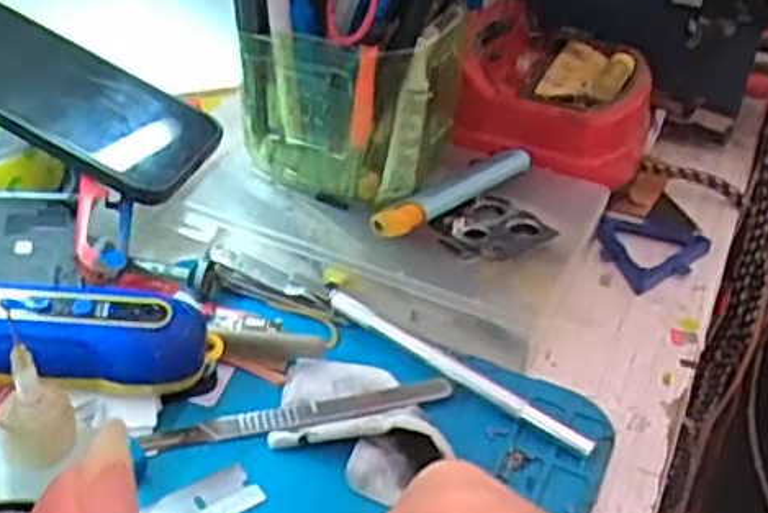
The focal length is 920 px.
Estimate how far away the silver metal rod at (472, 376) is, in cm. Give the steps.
Opposite edges: (327, 293), (591, 451)
Physical size ≈ 11.8 cm
Size in the image = √((591 − 327)² + (451 − 293)²) = 308 px
Depth = focal length × physical size / size in the image = 920 × 11.8 / 308 = 35.2 cm
